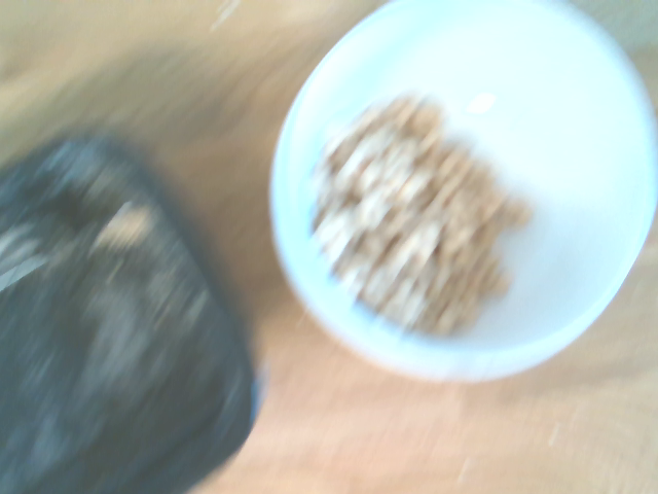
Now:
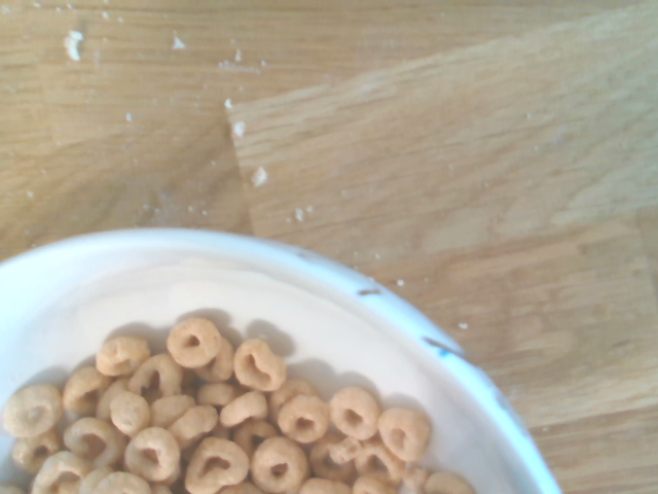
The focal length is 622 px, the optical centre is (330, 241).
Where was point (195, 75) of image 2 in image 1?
out of view
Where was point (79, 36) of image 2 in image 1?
out of view
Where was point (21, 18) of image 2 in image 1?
out of view
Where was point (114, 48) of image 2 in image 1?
out of view
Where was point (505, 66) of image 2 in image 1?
out of view
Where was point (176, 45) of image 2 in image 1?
out of view
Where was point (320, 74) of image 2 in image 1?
out of view
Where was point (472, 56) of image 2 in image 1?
out of view
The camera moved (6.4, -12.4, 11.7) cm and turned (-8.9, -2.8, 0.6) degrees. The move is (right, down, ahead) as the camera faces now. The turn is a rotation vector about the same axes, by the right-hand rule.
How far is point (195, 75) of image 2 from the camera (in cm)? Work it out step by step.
In image 1: out of view, so can't triangulate
Depth ≈ 16.9 cm
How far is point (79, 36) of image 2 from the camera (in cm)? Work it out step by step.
In image 1: out of view, so can't triangulate
Depth ≈ 17.2 cm
